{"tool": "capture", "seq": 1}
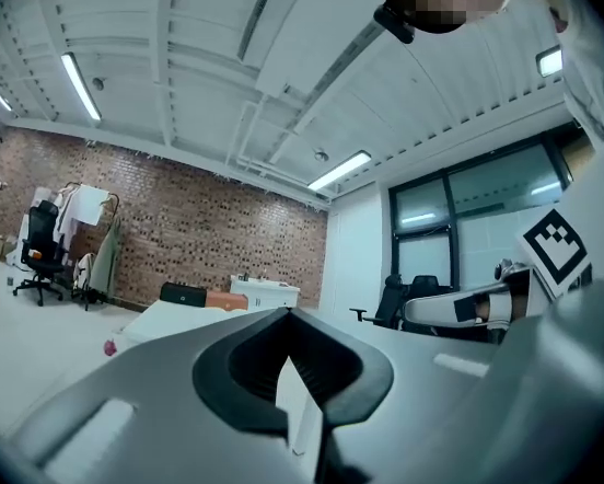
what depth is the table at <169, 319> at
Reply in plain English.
The distance between the lens and the table at <169, 319> is 0.49 m.
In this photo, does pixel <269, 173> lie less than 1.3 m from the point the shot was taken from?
No
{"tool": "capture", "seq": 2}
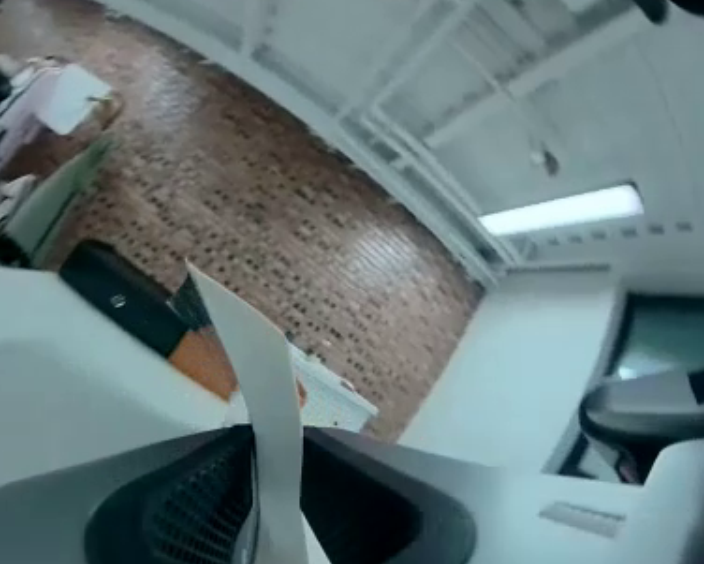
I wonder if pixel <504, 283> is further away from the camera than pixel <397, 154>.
Yes
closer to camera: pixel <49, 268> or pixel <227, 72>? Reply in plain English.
Comparing how far pixel <49, 268> and pixel <227, 72> are from the camera, the nearer is pixel <49, 268>.
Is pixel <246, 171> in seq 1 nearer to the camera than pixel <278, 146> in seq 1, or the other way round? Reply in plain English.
Depth-wise, of pixel <278, 146> in seq 1 and pixel <246, 171> in seq 1, the nearer is pixel <278, 146> in seq 1.
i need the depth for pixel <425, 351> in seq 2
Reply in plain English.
From the lens, pixel <425, 351> in seq 2 is about 2.71 m away.
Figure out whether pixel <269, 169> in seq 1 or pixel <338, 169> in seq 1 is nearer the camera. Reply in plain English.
From the camera's viewpoint, the closer of pixel <338, 169> in seq 1 and pixel <269, 169> in seq 1 is pixel <338, 169> in seq 1.
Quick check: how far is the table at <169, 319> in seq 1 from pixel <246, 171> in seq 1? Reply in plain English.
distance from the table at <169, 319> in seq 1 to pixel <246, 171> in seq 1 is roughly 2.66 m
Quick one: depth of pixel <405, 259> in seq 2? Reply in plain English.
The image puts pixel <405, 259> in seq 2 at a depth of 2.62 m.
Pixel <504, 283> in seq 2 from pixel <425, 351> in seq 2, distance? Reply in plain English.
Pixel <504, 283> in seq 2 and pixel <425, 351> in seq 2 sit about 1.09 m from each other.
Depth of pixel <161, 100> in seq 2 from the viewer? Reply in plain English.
Looking through the camera, pixel <161, 100> in seq 2 is about 1.75 m away.
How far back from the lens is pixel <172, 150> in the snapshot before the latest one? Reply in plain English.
The distance between the lens and pixel <172, 150> in the snapshot before the latest one is 1.97 m.
